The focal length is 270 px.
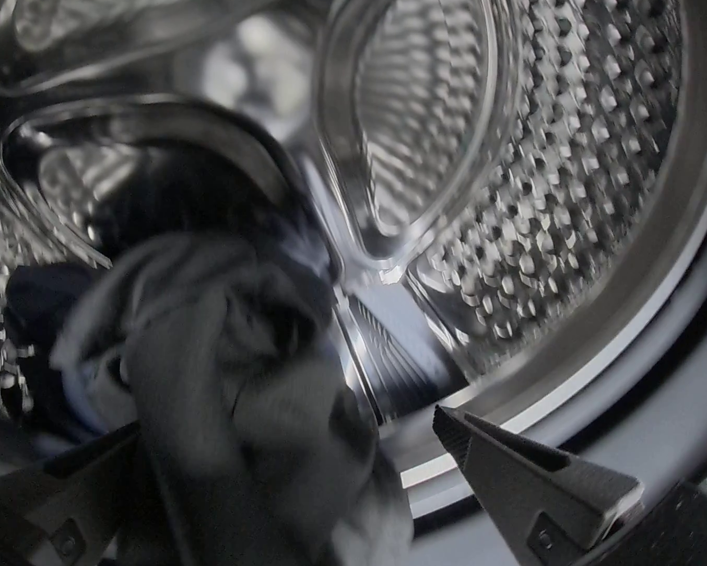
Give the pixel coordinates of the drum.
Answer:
(613, 137)

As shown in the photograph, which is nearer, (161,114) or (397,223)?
(161,114)

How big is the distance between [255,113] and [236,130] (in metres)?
0.020

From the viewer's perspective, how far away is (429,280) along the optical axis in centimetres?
31.2

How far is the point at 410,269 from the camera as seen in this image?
329 millimetres

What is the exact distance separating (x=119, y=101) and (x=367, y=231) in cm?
25.7

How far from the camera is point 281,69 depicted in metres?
0.154

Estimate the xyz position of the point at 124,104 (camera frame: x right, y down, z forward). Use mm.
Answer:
(-164, -135, 130)

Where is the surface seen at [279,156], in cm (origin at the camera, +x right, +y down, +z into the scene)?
(-5.8, -10.5, 20.4)

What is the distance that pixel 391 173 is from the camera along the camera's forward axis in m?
0.254

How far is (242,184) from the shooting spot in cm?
21.2

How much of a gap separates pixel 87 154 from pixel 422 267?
1.171 ft

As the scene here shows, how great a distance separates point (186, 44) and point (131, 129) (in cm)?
8.0

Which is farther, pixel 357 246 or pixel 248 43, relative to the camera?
pixel 357 246

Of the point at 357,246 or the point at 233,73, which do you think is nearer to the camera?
the point at 233,73

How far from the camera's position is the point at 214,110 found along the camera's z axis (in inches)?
6.37

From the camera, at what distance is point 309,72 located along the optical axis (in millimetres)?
159

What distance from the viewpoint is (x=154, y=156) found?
169mm
